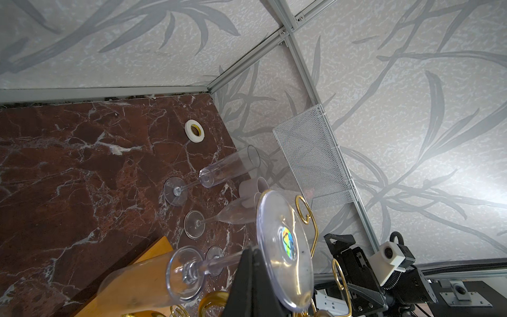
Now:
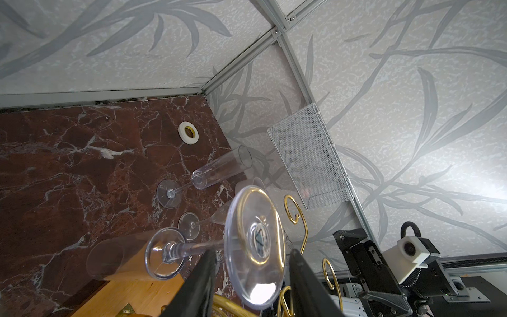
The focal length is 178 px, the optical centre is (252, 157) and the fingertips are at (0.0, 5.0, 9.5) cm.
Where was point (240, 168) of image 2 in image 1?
[245, 168]
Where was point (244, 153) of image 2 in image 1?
[251, 154]
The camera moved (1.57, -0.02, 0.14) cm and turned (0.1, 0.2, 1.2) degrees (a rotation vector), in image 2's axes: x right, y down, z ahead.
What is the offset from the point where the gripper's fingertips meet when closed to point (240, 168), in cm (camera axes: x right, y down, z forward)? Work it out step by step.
Same point in image 1: (245, 168)
Lens distortion: small
Corrected for the turn = (245, 168) rotated by (-0.1, -0.2, -1.2) degrees = (245, 168)
Parallax in x = 245 - 240 = 5 px, too small to triangulate
Depth: about 34.9 cm
Right of the camera: about -2.4 cm
Down from the camera: about 2.0 cm
From the fingertips = (right, down, depth) - fingertips = (-2.4, 2.0, 34.9) - (0.0, 5.0, 9.5) = (-2.4, -3.0, 25.4) cm
Between the fingers? no
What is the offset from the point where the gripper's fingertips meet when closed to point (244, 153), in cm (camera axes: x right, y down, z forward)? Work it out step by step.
Same point in image 1: (251, 154)
Lens distortion: small
Corrected for the turn = (251, 154) rotated by (-0.1, -0.2, -1.2) degrees = (250, 154)
Parallax in x = 250 - 244 = 6 px, too small to triangulate
Depth: about 35.6 cm
Right of the camera = (x - centre x) * depth / focal length = (244 - 252) * 35.6 / 178 = -1.6 cm
Down from the camera = (y - centre y) * depth / focal length = (153 - 157) * 35.6 / 178 = -0.8 cm
From the fingertips = (right, down, depth) - fingertips = (-1.6, -0.8, 35.6) - (0.0, 5.0, 9.5) = (-1.6, -5.8, 26.1) cm
Between the fingers? no
